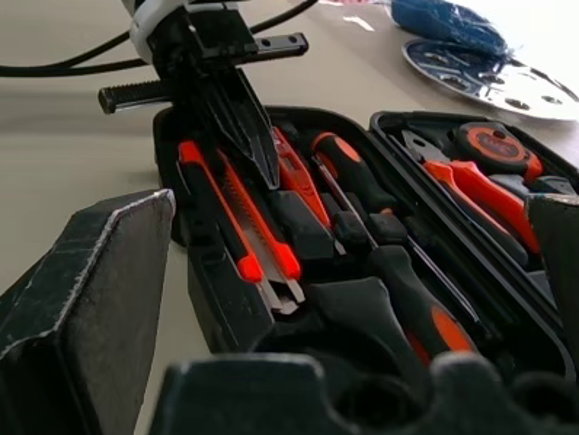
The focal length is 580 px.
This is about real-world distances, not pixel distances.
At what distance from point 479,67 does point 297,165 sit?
1.357 ft

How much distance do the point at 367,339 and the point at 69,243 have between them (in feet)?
0.587

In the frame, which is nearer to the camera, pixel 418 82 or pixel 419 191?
pixel 419 191

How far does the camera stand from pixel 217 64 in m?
0.298

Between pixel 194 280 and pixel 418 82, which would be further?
pixel 418 82

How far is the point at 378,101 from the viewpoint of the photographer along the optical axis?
495mm

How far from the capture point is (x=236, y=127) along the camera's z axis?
306 mm

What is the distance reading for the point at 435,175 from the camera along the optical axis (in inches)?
13.98

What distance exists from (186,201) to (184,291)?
4.4 cm

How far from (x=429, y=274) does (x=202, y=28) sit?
0.168 meters

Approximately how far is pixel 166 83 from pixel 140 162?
0.156ft

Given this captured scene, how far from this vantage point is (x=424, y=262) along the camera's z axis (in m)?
0.285

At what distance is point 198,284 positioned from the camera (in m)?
0.247

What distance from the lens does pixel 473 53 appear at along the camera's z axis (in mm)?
670

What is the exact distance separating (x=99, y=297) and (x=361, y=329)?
180mm

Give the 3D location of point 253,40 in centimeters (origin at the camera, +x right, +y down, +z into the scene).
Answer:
(-1.9, -9.5, 30.2)

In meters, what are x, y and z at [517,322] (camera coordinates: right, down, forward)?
(0.104, 0.048, 0.261)

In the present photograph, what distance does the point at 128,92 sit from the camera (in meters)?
0.311

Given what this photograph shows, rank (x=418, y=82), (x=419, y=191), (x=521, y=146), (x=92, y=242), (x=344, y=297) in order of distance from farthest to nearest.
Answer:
(x=418, y=82) > (x=521, y=146) > (x=419, y=191) > (x=344, y=297) > (x=92, y=242)

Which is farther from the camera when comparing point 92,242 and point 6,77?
point 6,77

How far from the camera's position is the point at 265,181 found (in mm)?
296

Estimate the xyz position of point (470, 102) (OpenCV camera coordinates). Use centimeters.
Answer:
(18.1, -11.5, 56.3)

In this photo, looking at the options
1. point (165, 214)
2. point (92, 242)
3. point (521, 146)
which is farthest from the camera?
point (521, 146)
